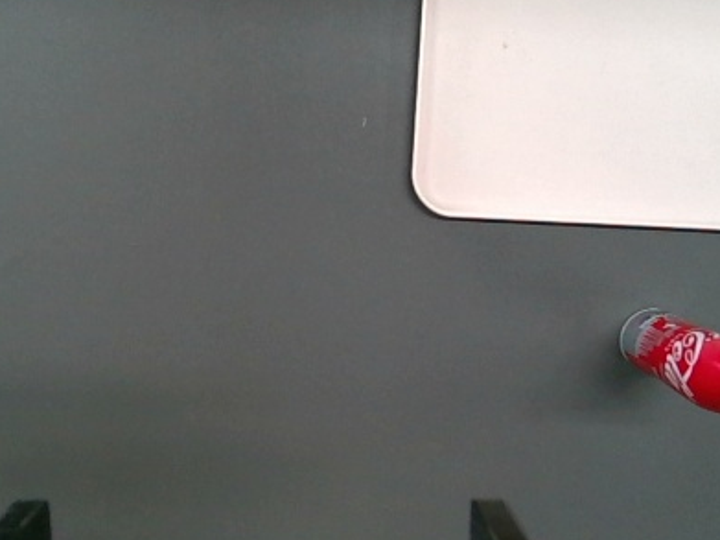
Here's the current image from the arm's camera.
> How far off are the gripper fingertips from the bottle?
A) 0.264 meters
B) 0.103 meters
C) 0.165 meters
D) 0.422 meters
D) 0.422 meters
